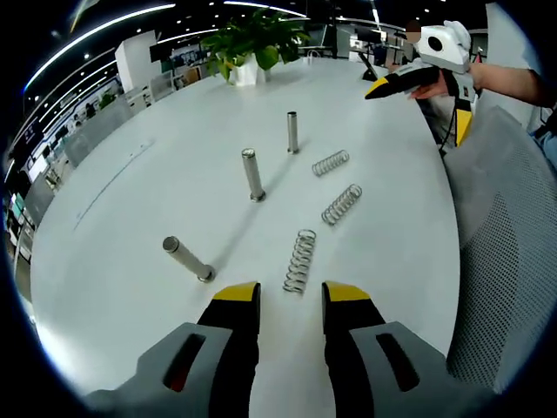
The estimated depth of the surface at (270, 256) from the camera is fifteen centimetres.
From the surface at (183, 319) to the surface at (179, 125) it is forty-three centimetres.
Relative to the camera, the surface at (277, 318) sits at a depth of twelve centimetres.
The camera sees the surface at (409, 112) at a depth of thirty-six centimetres.
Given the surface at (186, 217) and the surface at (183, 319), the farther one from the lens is the surface at (186, 217).
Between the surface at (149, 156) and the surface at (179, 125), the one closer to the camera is the surface at (149, 156).
